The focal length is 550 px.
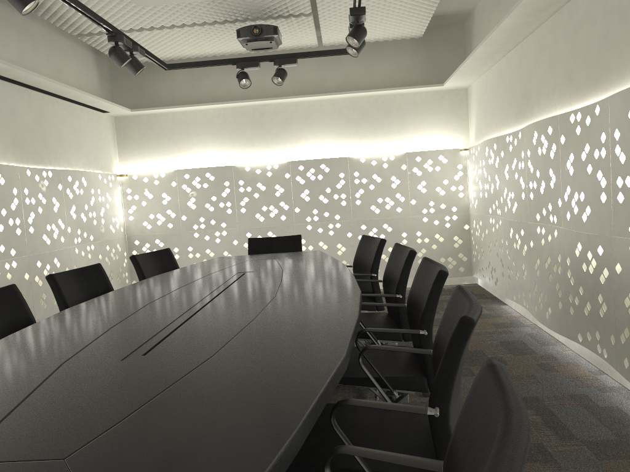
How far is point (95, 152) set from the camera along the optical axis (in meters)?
5.29

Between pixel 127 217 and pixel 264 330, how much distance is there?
4.50 meters

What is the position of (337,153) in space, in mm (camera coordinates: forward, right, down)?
(5701, 235, -858)

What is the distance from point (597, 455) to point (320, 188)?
12.8ft

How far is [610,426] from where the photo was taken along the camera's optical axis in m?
2.28

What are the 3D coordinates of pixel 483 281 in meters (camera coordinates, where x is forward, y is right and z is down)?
(5.22, 1.62, 0.43)

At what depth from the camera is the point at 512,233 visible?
161 inches

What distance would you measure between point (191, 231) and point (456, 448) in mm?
5068

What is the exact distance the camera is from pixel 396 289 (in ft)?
8.63

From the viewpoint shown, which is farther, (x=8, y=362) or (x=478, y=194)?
(x=478, y=194)

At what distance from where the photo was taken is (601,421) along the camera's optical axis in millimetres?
2329

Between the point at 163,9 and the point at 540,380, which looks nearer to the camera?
the point at 540,380

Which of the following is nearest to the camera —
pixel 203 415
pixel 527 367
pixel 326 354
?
pixel 203 415

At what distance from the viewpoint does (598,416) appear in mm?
2380

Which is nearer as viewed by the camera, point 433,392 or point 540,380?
point 433,392

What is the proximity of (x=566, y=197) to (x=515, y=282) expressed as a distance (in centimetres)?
108

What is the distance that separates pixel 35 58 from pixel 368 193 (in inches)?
126

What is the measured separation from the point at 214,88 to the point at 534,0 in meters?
3.56

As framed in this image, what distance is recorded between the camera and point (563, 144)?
3.07 m

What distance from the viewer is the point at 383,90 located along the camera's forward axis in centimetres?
539

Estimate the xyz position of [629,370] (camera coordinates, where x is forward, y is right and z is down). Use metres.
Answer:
(2.47, 1.42, 0.61)

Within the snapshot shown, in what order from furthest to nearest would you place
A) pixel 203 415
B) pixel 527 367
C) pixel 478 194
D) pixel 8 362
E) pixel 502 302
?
1. pixel 478 194
2. pixel 502 302
3. pixel 527 367
4. pixel 8 362
5. pixel 203 415

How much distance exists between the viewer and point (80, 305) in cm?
231
